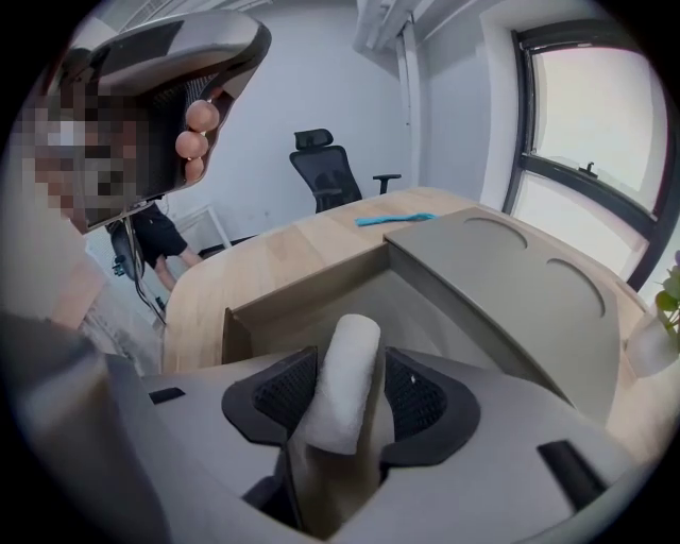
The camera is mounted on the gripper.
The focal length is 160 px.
Q: Is an open box in the frame?
A: yes
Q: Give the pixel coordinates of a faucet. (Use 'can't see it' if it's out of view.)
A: can't see it
Q: Need depth of the point at (419, 168) from the camera.
A: 120.8 cm
